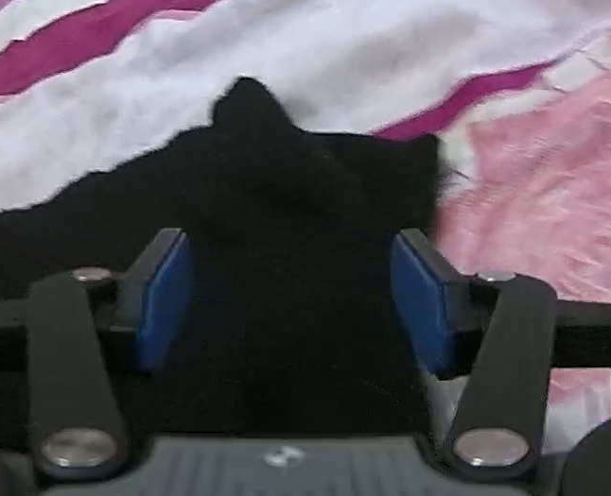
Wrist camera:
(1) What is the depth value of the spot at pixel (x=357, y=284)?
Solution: about 198 mm
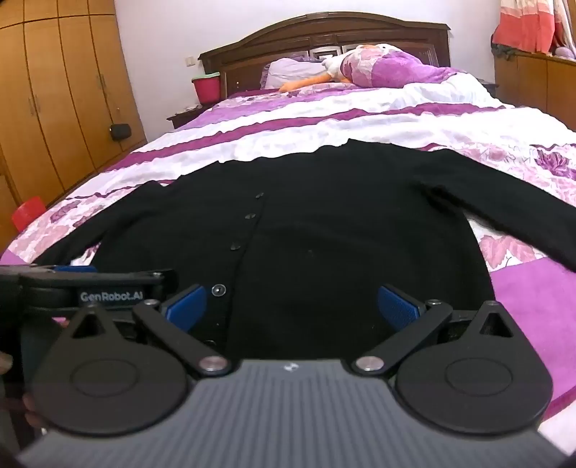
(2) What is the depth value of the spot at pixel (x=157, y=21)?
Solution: about 1778 mm
